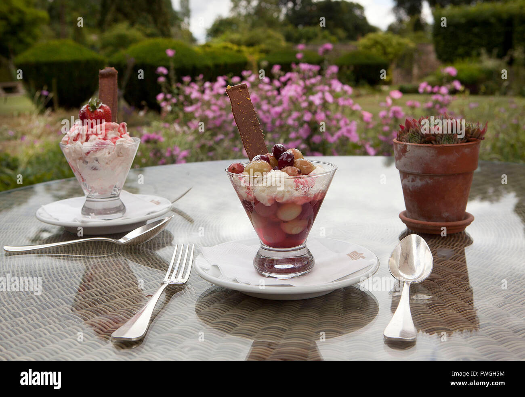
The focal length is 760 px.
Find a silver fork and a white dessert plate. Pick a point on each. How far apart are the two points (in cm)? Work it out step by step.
Silver fork: pixel (147, 310), depth ≈ 66.8 cm
White dessert plate: pixel (286, 289), depth ≈ 66.8 cm
Offset across the image ≈ 12.4 cm
Depth offset = 66.8 − 66.8 = 0.0 cm
Straight-line distance = √(offset across the image² + depth offset²) = √(12.4² + 0.0²) = 12.4 cm
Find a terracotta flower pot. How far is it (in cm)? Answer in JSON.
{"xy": [435, 179], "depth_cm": 87.0}
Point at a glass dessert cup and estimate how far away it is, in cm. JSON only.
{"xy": [283, 217], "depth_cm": 71.1}
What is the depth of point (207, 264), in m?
0.732
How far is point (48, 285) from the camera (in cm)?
75.0
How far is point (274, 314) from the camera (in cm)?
67.5
